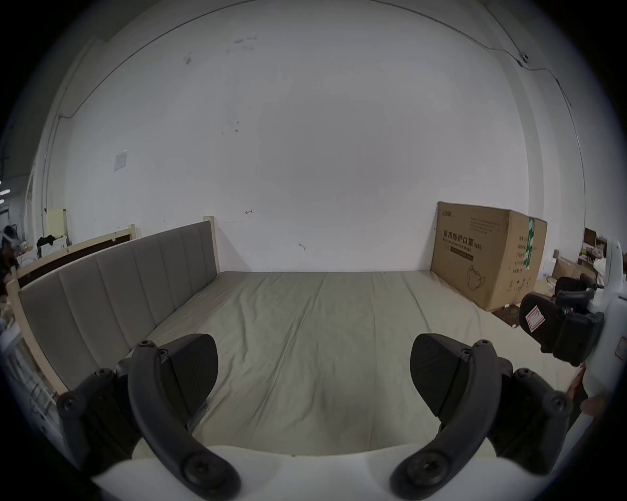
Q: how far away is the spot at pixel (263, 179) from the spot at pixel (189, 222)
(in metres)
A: 0.612
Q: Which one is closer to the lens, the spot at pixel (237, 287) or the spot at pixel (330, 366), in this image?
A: spot at pixel (330, 366)
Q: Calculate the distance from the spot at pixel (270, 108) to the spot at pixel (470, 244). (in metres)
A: 1.409
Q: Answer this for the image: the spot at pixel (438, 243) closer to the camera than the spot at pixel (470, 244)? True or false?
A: false
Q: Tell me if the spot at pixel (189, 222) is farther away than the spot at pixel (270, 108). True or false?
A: true
